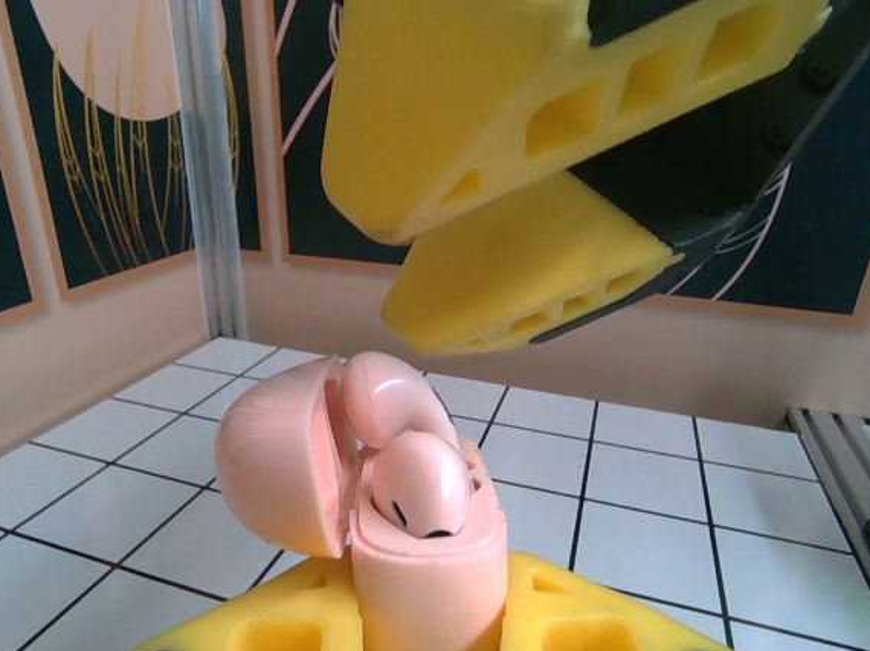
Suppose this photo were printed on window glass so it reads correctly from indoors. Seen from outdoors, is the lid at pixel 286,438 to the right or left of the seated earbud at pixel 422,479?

right

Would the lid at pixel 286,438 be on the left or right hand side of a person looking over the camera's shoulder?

left

